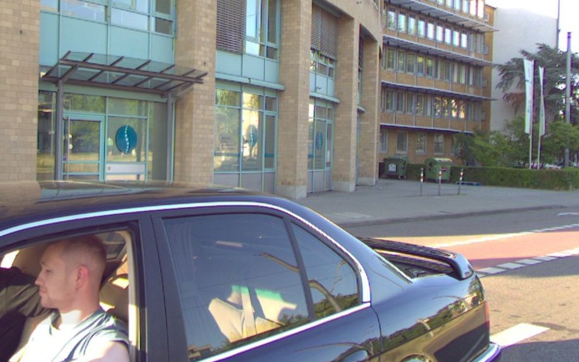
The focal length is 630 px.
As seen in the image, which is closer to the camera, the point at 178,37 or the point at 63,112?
the point at 63,112

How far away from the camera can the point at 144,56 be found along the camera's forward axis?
51.9ft

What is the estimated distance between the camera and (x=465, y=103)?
6052 centimetres

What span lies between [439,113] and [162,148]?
43.1m

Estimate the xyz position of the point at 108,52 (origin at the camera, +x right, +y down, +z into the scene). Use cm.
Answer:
(-438, -301, 1479)

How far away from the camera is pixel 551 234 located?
15070 millimetres

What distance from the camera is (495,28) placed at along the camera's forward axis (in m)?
65.6

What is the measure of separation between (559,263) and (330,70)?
16081mm

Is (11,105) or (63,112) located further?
(63,112)

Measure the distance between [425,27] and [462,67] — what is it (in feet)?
21.5

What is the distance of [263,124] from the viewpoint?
2055cm

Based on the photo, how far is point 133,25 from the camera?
18012 millimetres

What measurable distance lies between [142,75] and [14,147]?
4.06m

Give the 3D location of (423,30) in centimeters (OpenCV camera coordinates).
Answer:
(1108, -1242, 5636)

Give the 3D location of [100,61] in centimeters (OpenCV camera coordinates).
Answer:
(-457, -278, 1471)

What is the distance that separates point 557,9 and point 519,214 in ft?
163

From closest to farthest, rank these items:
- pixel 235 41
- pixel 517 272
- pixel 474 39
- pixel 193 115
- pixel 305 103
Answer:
pixel 517 272 < pixel 193 115 < pixel 235 41 < pixel 305 103 < pixel 474 39

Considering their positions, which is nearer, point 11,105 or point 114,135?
point 11,105

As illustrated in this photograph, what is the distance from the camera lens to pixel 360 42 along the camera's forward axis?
30.5m

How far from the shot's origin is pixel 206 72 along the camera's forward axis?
1578 centimetres

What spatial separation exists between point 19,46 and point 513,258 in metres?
9.83

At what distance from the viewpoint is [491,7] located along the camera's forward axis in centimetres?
6467

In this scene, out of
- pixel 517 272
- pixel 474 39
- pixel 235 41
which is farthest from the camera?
pixel 474 39
